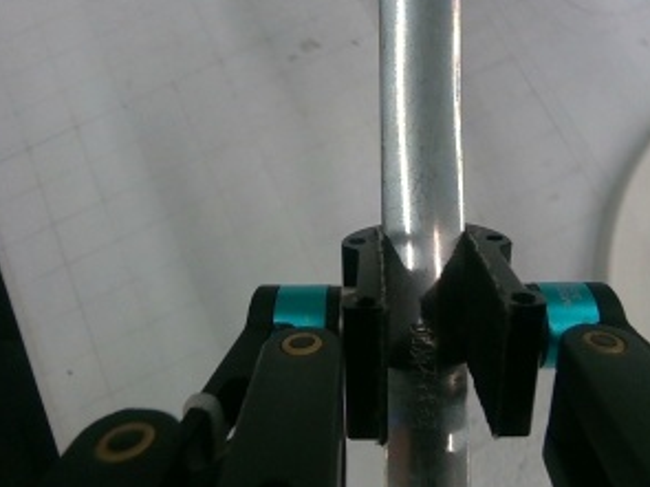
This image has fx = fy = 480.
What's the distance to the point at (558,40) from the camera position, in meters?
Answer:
It's about 0.205 m away.
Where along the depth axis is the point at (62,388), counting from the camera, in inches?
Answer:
Looks like 8.1 in.
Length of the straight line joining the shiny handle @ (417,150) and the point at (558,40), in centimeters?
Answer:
Estimated: 15.8 cm.
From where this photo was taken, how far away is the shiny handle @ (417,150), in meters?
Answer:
Depth: 0.094 m.
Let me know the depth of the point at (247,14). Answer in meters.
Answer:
About 0.229 m.
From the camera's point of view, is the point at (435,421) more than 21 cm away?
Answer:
no
